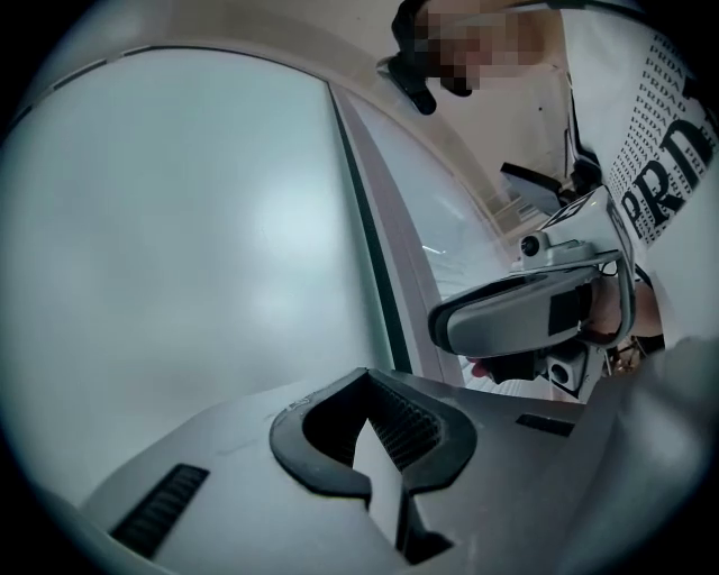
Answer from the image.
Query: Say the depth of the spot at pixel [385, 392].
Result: Approx. 8 cm
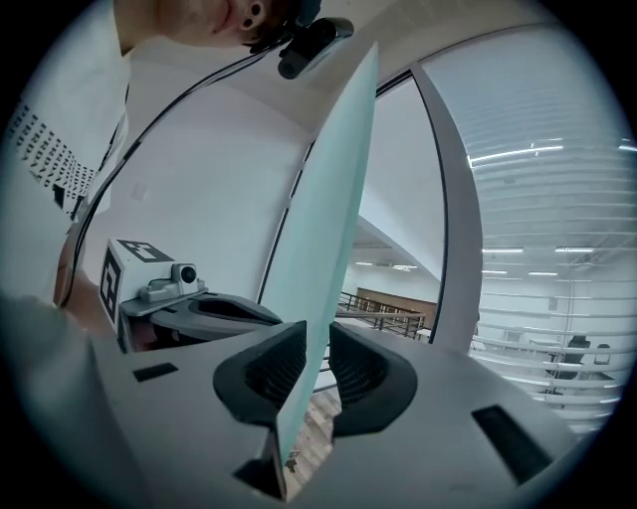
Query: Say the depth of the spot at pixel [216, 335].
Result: Approx. 8 cm
